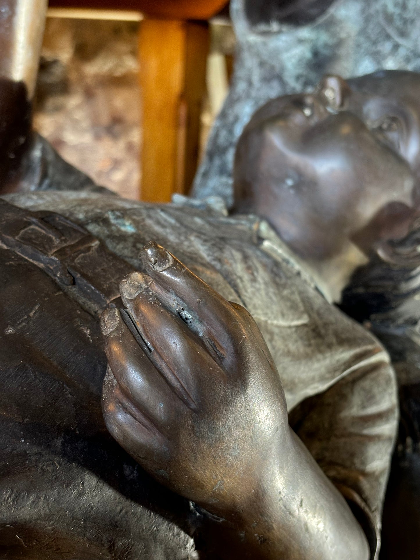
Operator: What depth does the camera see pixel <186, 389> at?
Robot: 49.5 cm
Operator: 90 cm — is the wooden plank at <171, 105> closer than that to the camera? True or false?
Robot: False
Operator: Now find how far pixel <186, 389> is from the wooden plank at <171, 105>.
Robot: 66.4 cm
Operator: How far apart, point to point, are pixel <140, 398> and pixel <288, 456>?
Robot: 11.3 cm
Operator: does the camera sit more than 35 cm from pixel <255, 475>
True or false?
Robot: True
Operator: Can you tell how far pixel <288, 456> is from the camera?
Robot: 53.7 cm
